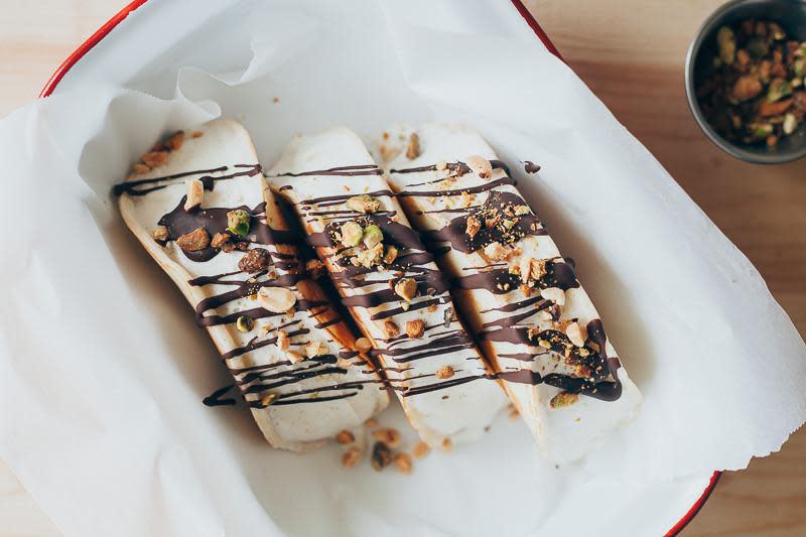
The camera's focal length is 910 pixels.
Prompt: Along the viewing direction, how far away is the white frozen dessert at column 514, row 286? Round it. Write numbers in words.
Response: Thirty-nine centimetres

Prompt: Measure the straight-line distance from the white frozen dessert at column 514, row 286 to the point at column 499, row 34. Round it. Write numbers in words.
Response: Eleven centimetres

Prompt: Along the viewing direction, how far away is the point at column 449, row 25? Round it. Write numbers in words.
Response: Forty centimetres

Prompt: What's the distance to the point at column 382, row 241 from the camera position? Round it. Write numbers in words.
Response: Thirty-nine centimetres

